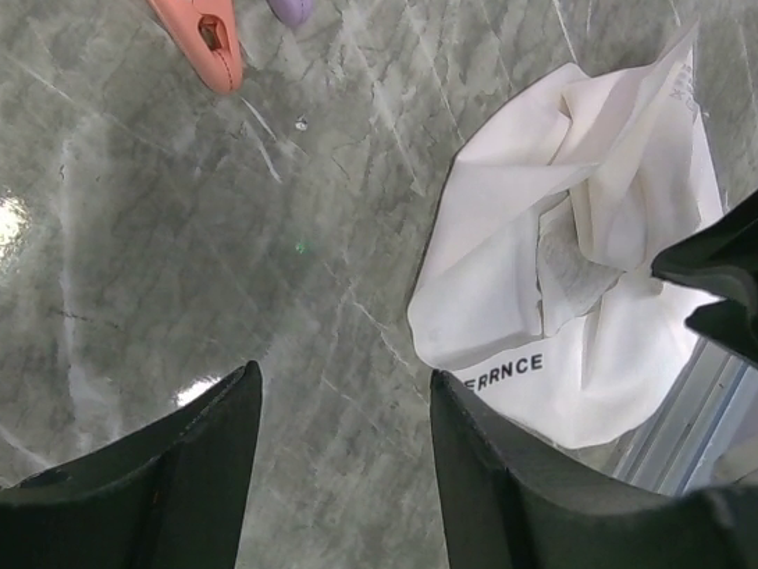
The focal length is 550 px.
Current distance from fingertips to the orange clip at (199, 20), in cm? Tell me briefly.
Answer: Something like 12.2cm.
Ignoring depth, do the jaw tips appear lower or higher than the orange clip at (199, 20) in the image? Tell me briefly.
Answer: In the image, the jaw tips appear lower than the orange clip at (199, 20).
